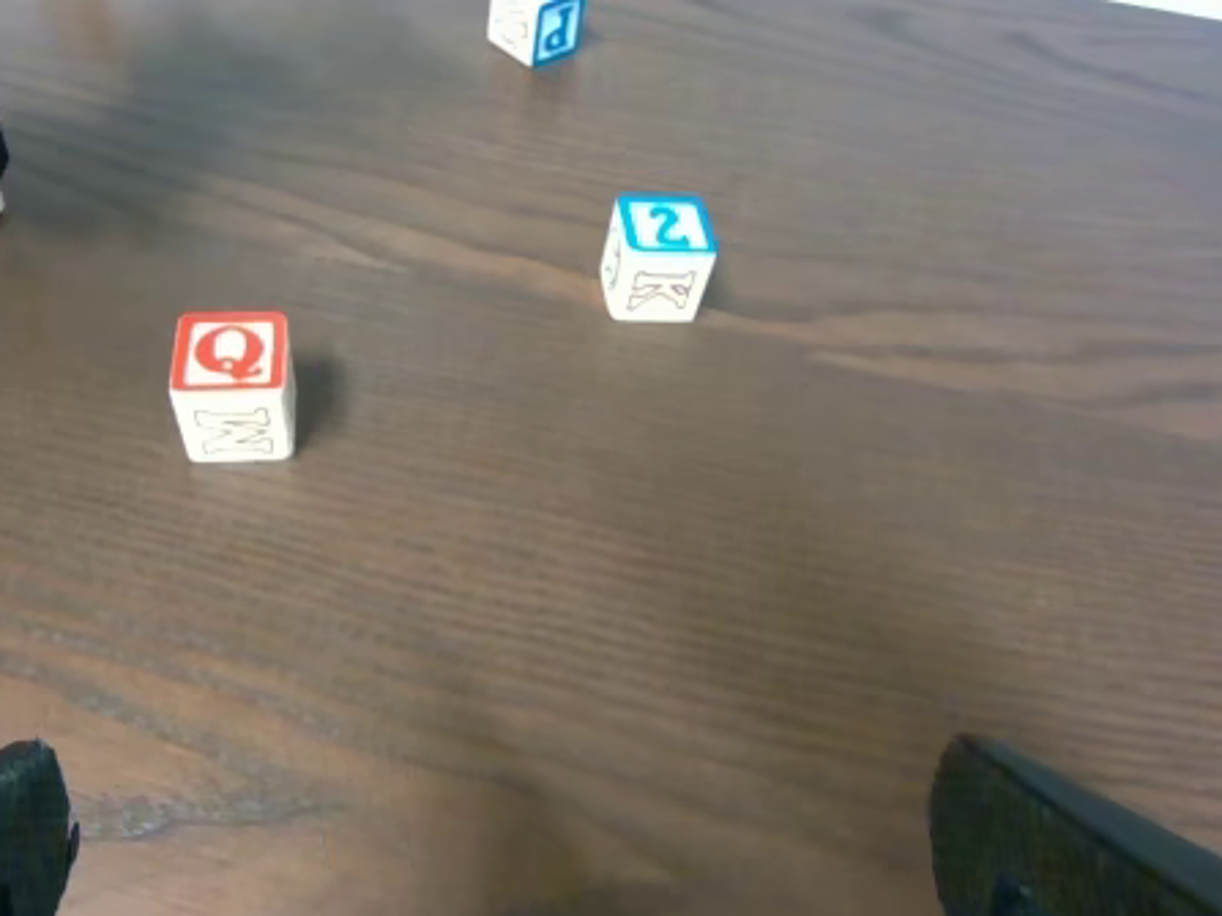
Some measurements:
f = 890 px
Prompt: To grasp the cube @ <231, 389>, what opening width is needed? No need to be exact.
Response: Roughly 3 cm.

